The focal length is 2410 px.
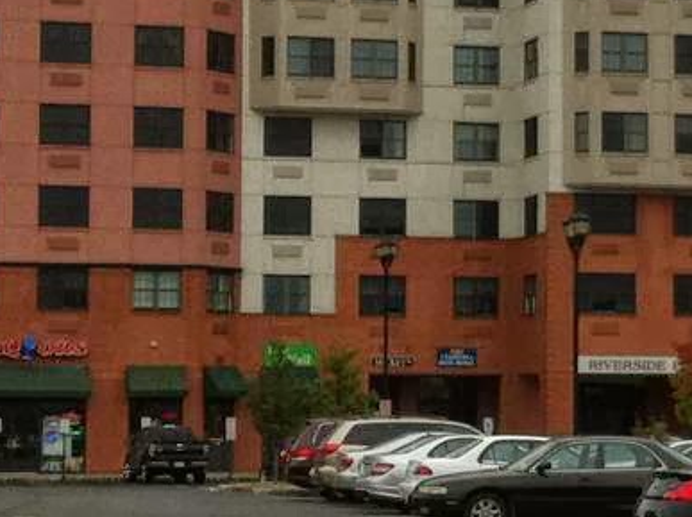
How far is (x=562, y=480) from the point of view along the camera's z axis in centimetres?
3249

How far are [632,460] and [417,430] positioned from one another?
1410 centimetres

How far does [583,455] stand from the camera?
107 ft

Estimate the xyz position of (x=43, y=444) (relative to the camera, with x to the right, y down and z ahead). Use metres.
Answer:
(-9.93, 6.12, 80.78)

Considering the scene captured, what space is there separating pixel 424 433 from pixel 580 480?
11659 mm

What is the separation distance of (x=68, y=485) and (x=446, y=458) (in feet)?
106

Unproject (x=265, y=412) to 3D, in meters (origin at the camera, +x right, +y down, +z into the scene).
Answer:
(-2.41, 4.63, 73.22)

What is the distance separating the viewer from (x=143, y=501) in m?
52.7

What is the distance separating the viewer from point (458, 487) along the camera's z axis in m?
33.3

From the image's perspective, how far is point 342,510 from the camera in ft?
142

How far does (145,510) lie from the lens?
45.4 metres

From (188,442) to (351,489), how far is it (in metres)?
28.6

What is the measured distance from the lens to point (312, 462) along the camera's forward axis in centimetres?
5030

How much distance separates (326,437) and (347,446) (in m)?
3.45

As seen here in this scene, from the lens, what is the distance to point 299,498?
52.4m

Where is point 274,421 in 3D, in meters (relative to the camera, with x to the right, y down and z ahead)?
(-2.14, 4.90, 73.28)

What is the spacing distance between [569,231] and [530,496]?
56.4ft

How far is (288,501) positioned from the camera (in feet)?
163
